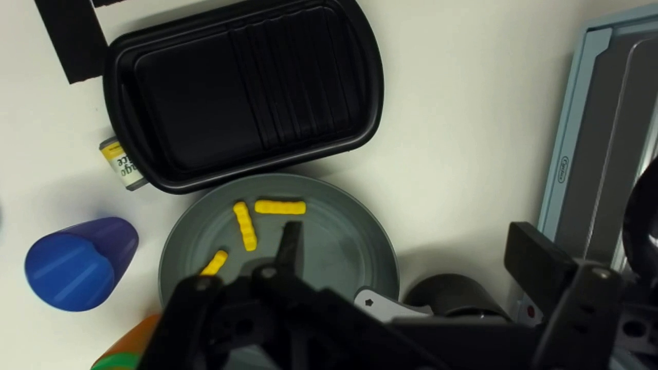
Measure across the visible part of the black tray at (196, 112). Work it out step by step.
Physical size ~ 26.2 cm
Edges: (111, 124), (379, 54)
Size in pixels = sqrt((379 - 111)**2 + (124 - 54)**2) = 277 px
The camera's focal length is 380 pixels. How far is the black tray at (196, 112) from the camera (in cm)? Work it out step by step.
Distance from the camera = focal length * physical size / size in pixels = 380 * 26.2 / 277 = 35.9 cm
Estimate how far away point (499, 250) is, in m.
0.438
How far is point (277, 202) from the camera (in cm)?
40.0
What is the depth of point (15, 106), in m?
0.384
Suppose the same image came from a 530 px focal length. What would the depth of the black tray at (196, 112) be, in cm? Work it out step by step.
Distance from the camera = focal length * physical size / size in pixels = 530 * 26.2 / 277 = 50.1 cm
